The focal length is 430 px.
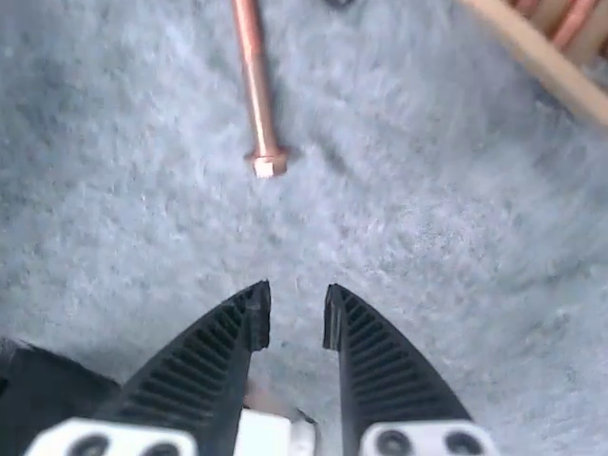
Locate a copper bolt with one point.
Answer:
[254,85]

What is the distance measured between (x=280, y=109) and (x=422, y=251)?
95 millimetres

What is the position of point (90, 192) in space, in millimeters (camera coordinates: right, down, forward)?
(-103, -17, 197)

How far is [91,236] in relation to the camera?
0.681 feet

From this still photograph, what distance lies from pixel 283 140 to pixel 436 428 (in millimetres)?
136

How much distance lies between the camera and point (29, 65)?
0.17 metres

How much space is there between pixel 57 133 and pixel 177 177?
5.3 cm

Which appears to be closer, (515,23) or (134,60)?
(515,23)

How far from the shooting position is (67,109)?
0.595ft

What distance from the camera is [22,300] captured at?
22.5 centimetres

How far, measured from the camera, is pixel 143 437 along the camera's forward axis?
0.243 ft

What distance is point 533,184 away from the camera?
193 mm

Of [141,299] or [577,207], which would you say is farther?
[141,299]

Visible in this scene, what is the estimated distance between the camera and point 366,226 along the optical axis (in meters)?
0.20

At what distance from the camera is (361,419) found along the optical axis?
82 mm

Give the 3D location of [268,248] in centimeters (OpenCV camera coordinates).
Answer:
(-2.2, 1.0, 20.9)

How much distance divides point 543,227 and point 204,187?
0.16m

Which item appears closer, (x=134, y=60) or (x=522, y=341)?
(x=134, y=60)
